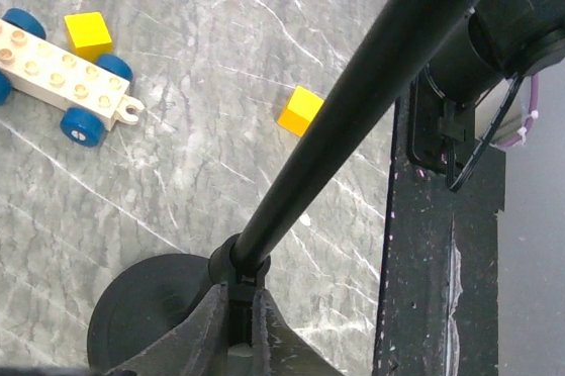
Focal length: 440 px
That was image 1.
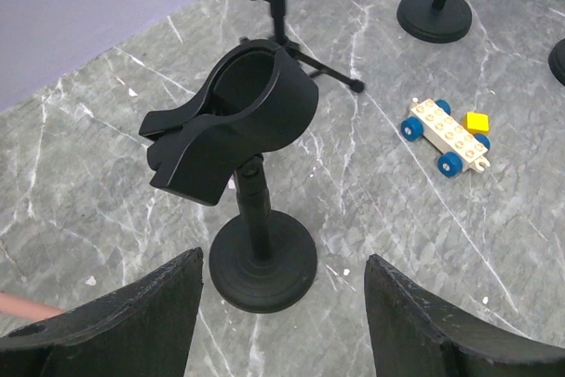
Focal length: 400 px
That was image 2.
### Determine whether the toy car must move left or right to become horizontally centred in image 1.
Right

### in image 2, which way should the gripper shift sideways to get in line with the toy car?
Right

